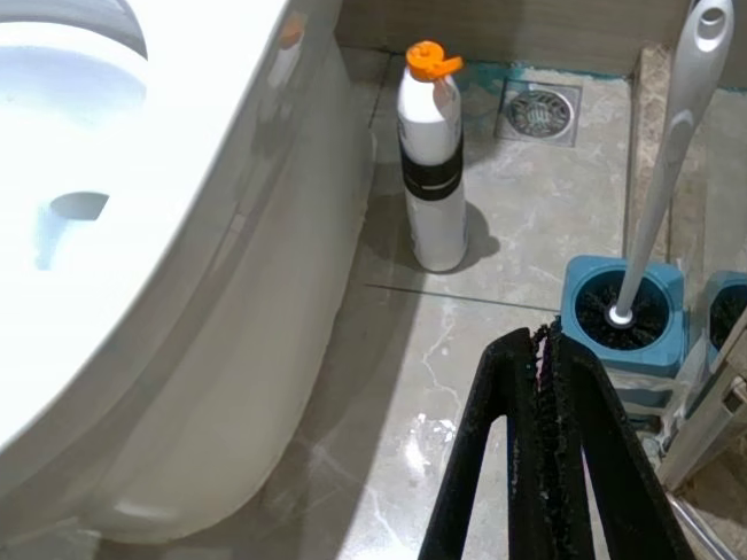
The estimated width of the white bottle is 5.5 cm.
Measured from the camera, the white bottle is 65.0 cm away.
